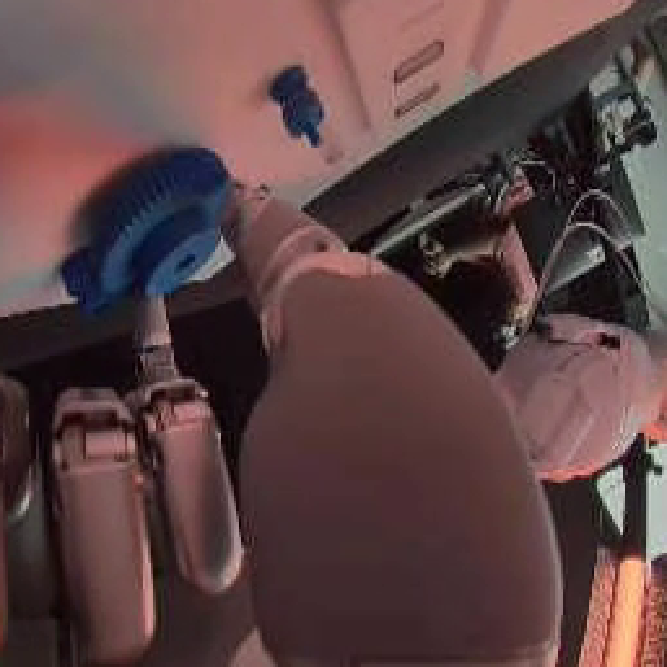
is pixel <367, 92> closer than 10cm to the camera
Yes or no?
no

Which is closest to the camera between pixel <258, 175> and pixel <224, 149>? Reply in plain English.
Of pixel <224, 149> and pixel <258, 175>, the one nearer the lens is pixel <224, 149>.

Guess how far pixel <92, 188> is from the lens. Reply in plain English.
The camera is separated from pixel <92, 188> by 9.2cm.

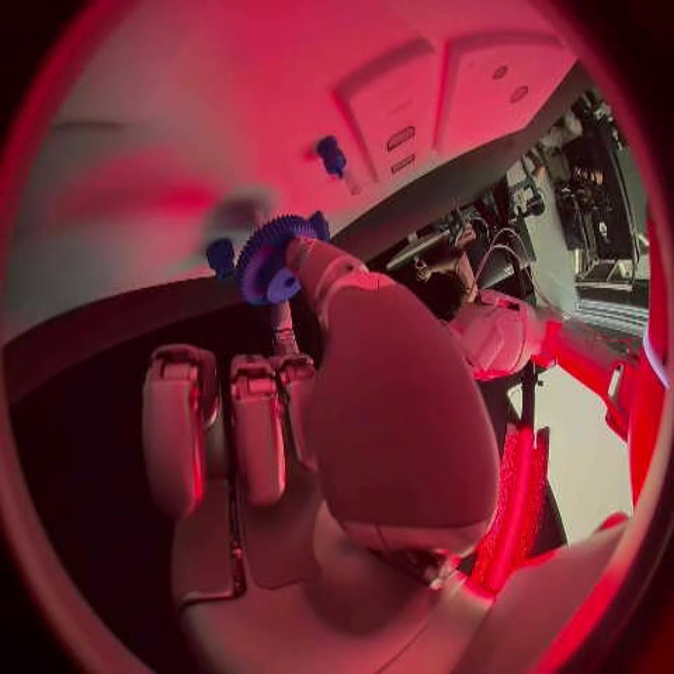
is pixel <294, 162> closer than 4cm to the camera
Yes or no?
no

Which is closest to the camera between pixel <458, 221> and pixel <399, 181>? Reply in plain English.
Of pixel <399, 181> and pixel <458, 221>, the one nearer the lens is pixel <399, 181>.

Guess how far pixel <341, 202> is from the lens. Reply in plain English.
The camera is separated from pixel <341, 202> by 18.3cm.

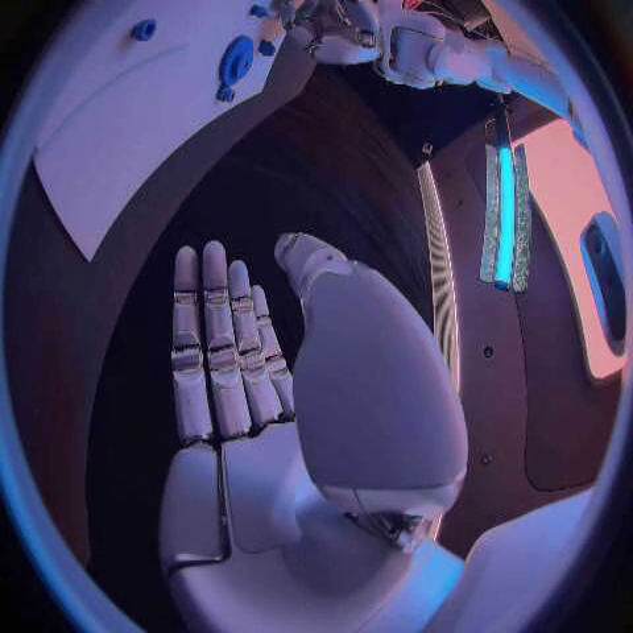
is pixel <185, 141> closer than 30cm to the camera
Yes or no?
yes

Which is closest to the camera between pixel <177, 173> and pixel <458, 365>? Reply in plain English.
Of pixel <458, 365> and pixel <177, 173>, the one nearer the lens is pixel <177, 173>.

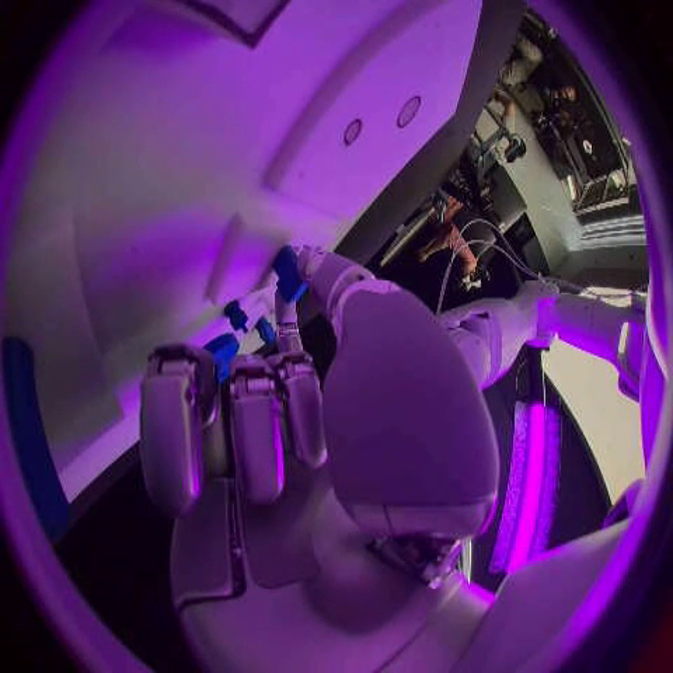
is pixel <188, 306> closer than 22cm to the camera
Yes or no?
yes

